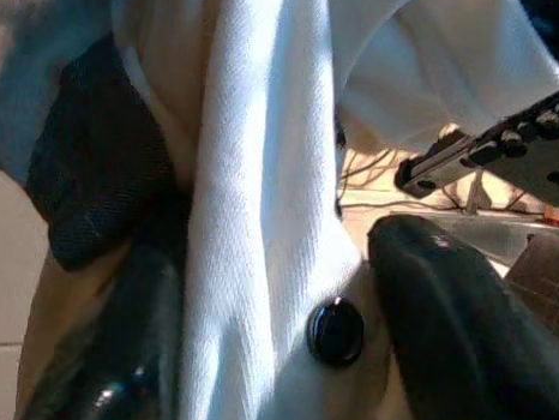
Does the surface at column 125, row 36 lie farther from the camera than the surface at column 464, row 255?

yes

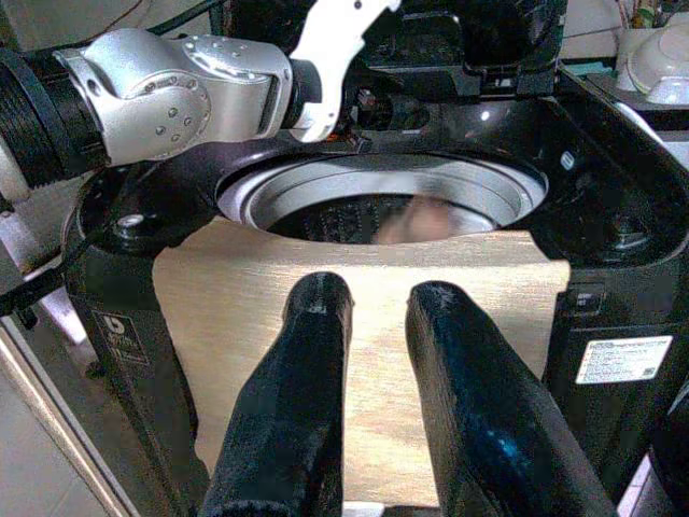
Does the surface at column 675, row 340 lie farther from the camera than the surface at column 510, row 53?

no

